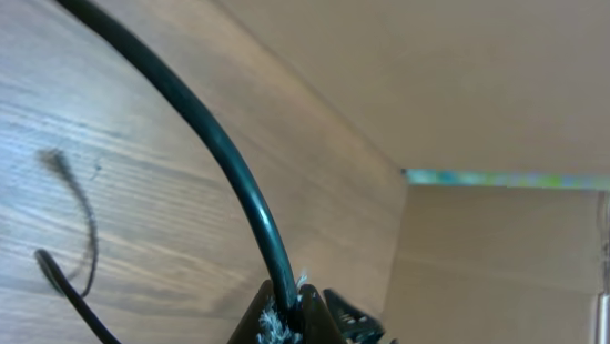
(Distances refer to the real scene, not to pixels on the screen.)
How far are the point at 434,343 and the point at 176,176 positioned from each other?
27.94 inches

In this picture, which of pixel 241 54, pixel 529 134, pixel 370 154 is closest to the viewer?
pixel 241 54

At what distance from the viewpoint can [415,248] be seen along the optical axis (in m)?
0.96

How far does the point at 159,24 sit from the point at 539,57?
52.8 centimetres

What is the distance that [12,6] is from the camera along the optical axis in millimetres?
368

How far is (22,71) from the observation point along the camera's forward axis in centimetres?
37.4

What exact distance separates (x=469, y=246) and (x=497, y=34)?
1.832ft

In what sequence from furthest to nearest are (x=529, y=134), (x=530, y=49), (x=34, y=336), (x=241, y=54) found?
(x=529, y=134) > (x=241, y=54) > (x=530, y=49) > (x=34, y=336)

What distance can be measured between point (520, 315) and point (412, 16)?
66.1cm

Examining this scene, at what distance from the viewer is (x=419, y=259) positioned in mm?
947

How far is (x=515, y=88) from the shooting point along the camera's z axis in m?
0.58

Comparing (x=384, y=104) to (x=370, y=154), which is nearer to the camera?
(x=384, y=104)

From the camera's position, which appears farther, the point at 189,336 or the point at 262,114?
the point at 262,114

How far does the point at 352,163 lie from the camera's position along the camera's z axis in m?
0.84

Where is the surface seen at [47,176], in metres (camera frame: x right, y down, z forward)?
(-0.288, 0.006, 0.391)

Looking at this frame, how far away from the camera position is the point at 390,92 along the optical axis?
0.68 m

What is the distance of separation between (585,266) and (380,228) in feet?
1.39

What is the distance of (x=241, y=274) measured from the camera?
0.60m

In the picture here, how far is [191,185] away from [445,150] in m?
0.59

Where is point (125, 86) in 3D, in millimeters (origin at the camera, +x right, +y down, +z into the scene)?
(-230, -110, 455)

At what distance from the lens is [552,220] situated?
2.643ft

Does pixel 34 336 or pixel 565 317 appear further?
pixel 565 317

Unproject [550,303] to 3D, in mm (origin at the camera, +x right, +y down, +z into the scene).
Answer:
(505, 270, 746)
